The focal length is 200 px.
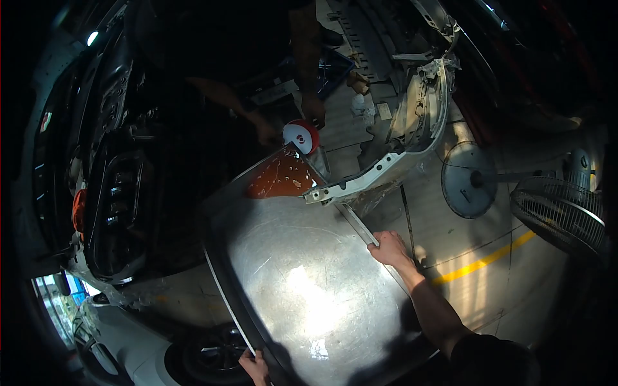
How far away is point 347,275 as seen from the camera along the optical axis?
0.545 metres

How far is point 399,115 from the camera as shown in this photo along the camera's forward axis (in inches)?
30.18

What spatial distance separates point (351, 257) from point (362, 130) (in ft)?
2.455

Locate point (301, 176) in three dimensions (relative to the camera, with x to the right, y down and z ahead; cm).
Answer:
(-5.1, -4.5, 70.0)

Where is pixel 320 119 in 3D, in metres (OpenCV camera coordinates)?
(0.018, -0.262, 0.719)

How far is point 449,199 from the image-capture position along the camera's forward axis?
0.960 meters

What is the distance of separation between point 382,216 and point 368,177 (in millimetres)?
674

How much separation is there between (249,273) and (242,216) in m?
0.217

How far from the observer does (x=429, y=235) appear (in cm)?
100.1

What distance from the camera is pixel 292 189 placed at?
0.707m

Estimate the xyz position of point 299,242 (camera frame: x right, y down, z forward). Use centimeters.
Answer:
(-5.4, 17.0, 62.4)

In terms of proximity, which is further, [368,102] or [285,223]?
[368,102]

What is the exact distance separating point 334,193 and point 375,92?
86.9 centimetres

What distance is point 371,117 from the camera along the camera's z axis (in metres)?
1.044

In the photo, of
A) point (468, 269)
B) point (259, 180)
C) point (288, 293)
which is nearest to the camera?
point (288, 293)

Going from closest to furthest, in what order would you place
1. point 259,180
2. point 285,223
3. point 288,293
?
point 288,293 < point 285,223 < point 259,180

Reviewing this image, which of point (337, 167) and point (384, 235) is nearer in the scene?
point (384, 235)

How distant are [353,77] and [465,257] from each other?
1.301m

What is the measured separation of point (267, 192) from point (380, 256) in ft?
1.522

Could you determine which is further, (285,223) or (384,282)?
(285,223)

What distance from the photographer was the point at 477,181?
33.22 inches

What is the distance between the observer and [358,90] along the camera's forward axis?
105.0 cm

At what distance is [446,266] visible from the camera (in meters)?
0.966
